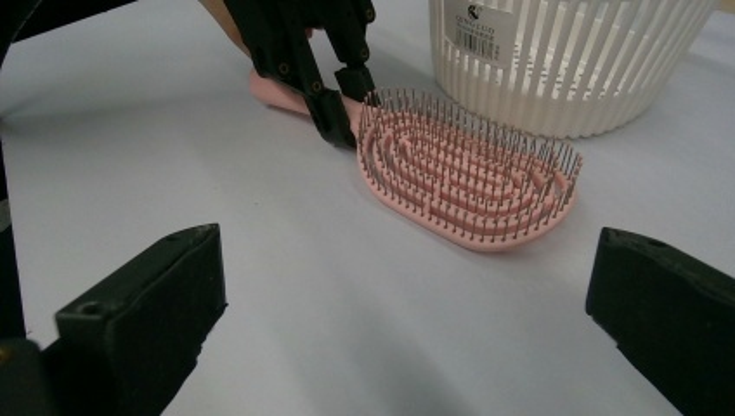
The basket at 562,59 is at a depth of 0.195 meters.
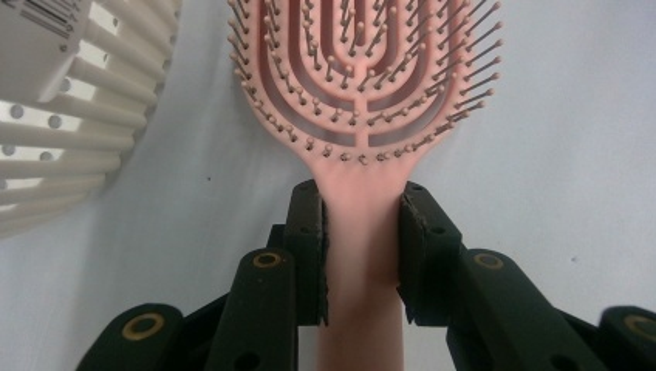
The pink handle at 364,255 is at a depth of 0.081 meters.
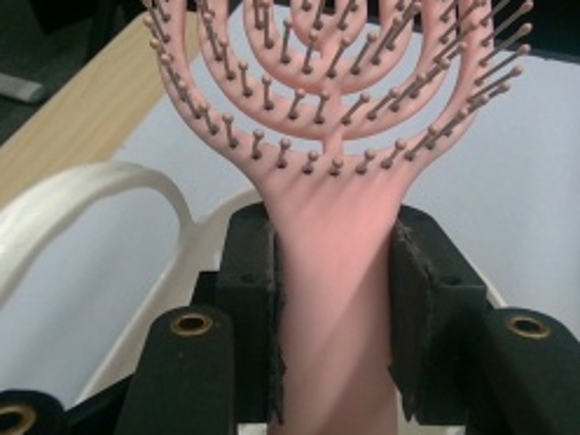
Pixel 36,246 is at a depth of 0.089 meters.
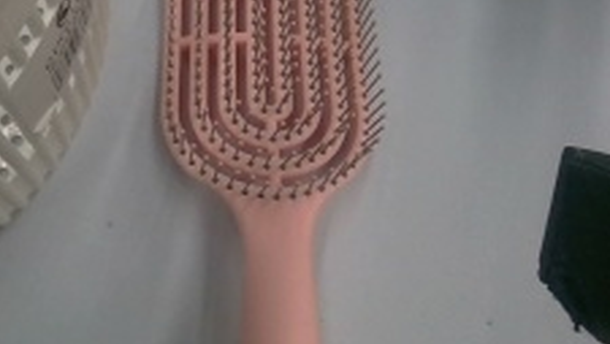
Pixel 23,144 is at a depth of 0.154 meters.
